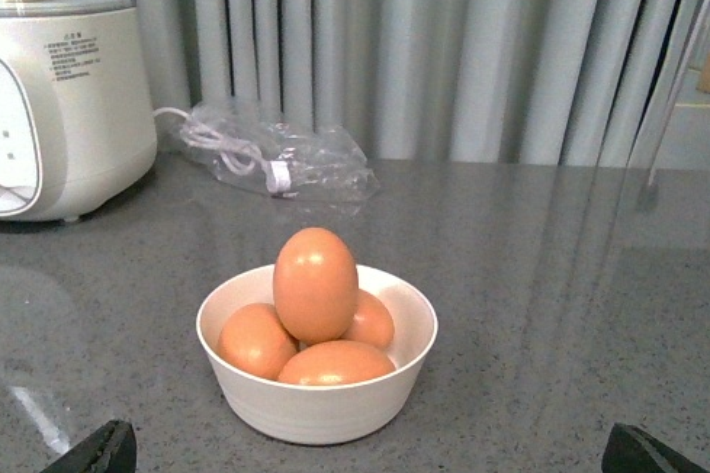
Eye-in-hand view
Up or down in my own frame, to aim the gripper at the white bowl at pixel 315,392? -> down
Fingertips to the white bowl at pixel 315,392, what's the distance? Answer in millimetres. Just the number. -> 140
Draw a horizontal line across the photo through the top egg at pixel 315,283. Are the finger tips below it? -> yes
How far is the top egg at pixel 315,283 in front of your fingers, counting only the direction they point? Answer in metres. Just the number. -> 0.163
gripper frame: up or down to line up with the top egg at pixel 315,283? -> down
